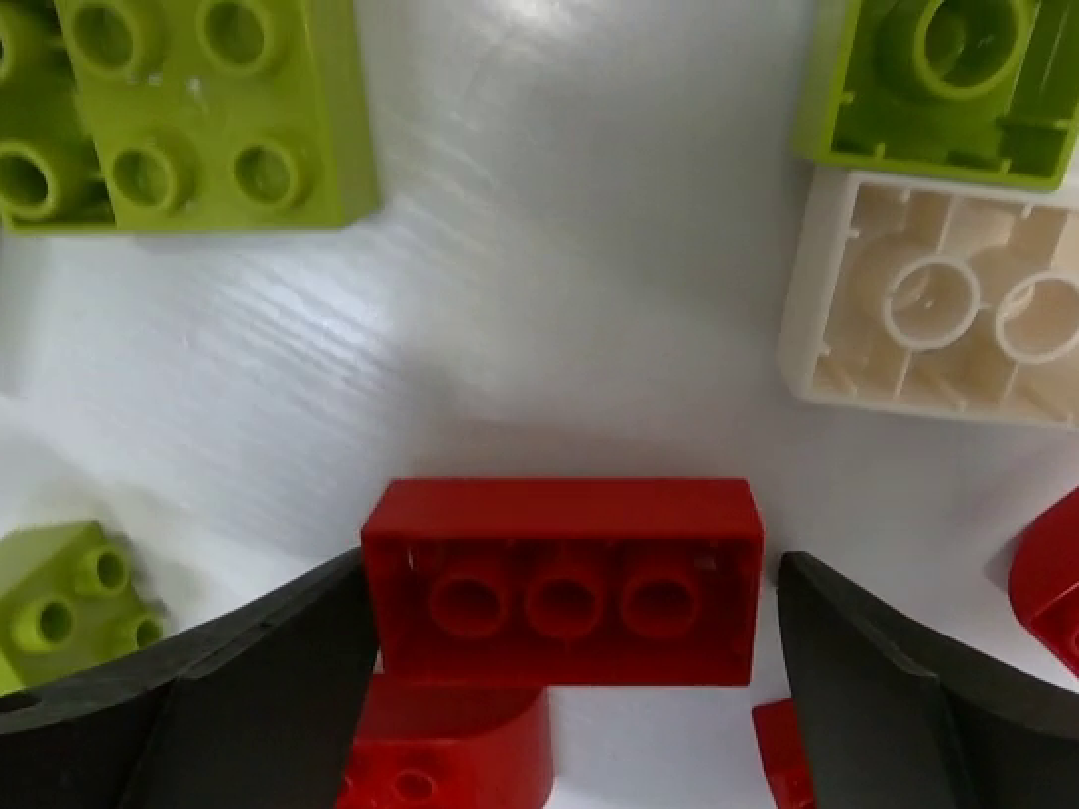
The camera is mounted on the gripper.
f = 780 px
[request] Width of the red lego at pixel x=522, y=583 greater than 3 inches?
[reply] no
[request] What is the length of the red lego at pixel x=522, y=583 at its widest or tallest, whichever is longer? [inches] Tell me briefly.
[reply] I'd guess 2.4 inches.
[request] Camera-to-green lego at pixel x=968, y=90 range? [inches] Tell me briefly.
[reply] Looks like 3.7 inches.
